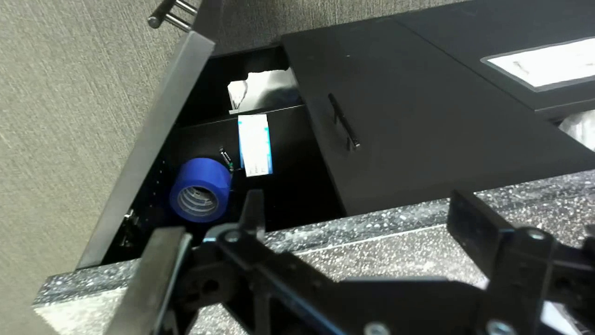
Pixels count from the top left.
**Question:** From the viewpoint of this shot, is the white box seen at (254, 146) under 0.4 m away?
**Answer:** No.

**Question:** Does the spot at pixel (405, 303) appear deeper in the image than the spot at pixel (440, 188)?
**Answer:** No.

**Question:** I want to know how far the spot at pixel (283, 161) is from the camera. I need it in m. Leave out the unit.
**Answer:** 0.699

**Question:** Give the depth of the spot at pixel (344, 293) relative to the camera. I need it in m. Leave out the unit.
**Answer:** 0.082

**Question:** Need depth of the spot at pixel (209, 169) from the camera. I need it in m. Leave out the unit.
**Answer:** 0.681

